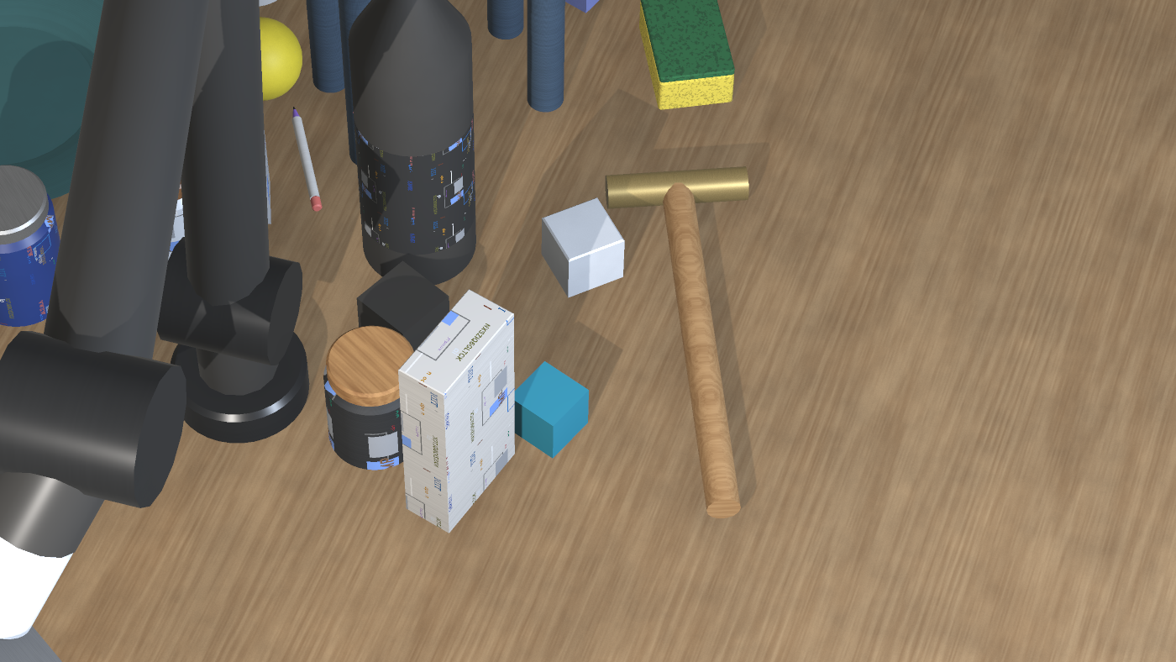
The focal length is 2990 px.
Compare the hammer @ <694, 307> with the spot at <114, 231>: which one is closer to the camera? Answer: spot at <114, 231>
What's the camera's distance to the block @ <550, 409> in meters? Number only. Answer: 2.17
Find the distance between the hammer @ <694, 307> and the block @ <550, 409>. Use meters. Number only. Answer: 0.15
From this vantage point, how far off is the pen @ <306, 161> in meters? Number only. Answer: 2.35
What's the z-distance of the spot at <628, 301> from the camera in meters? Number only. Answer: 2.28
